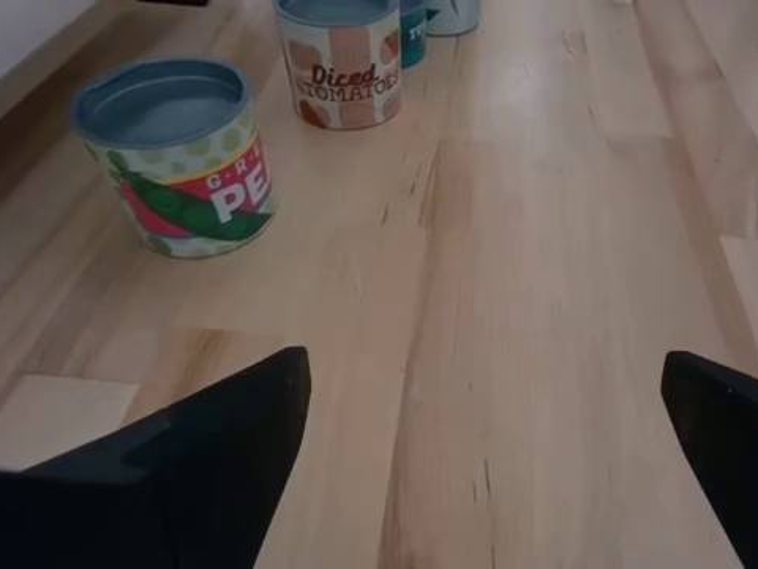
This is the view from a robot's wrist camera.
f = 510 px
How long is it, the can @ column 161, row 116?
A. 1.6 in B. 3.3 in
B. 3.3 in
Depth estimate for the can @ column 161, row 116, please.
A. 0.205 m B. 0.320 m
A. 0.205 m
